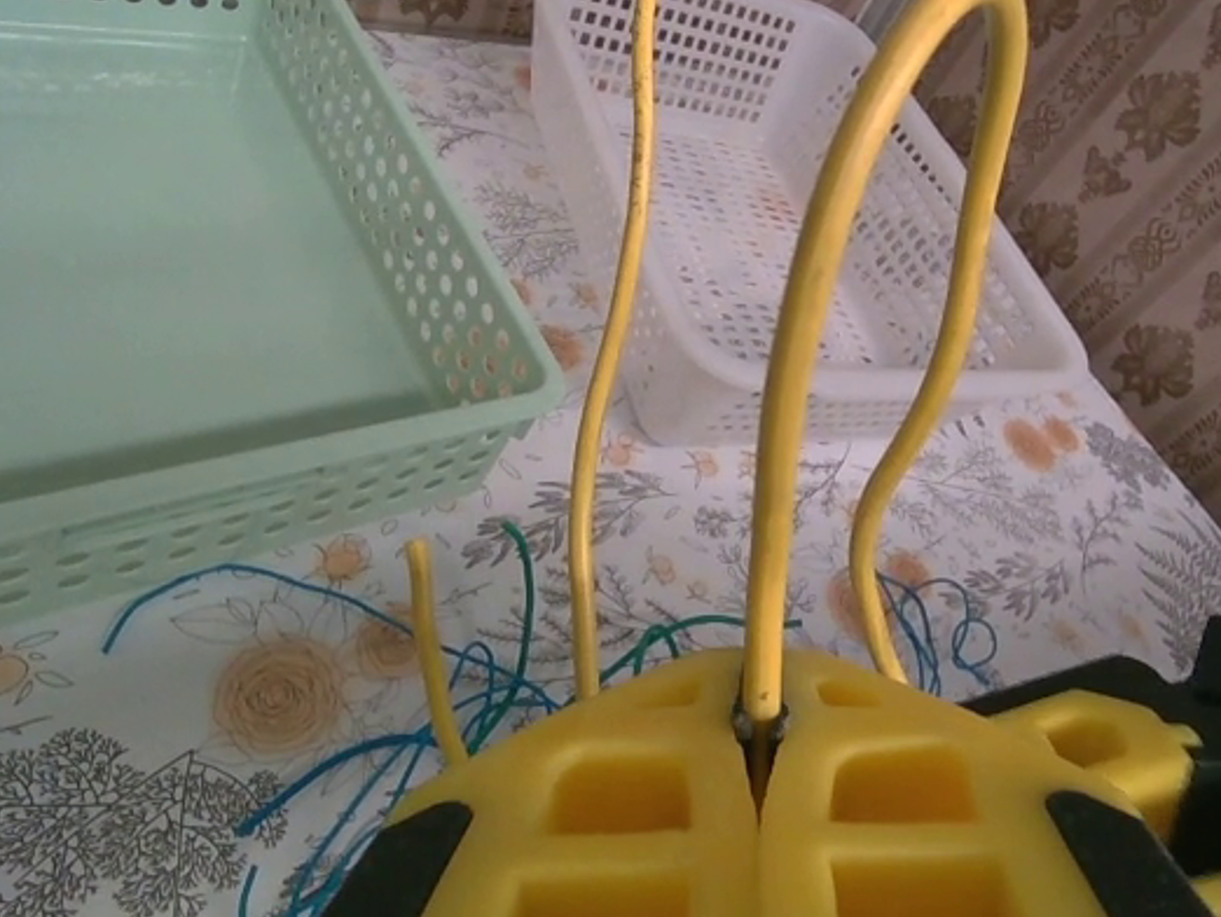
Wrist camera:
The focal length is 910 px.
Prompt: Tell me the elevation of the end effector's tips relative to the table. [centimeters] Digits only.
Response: 25.6

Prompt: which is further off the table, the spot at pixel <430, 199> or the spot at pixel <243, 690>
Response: spot at pixel <430, 199>

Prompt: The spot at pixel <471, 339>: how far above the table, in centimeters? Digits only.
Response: 5.0

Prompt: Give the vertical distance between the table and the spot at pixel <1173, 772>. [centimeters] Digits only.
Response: 24.8

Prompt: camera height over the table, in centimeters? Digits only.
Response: 33.6

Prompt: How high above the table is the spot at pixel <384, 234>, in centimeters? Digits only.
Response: 3.1

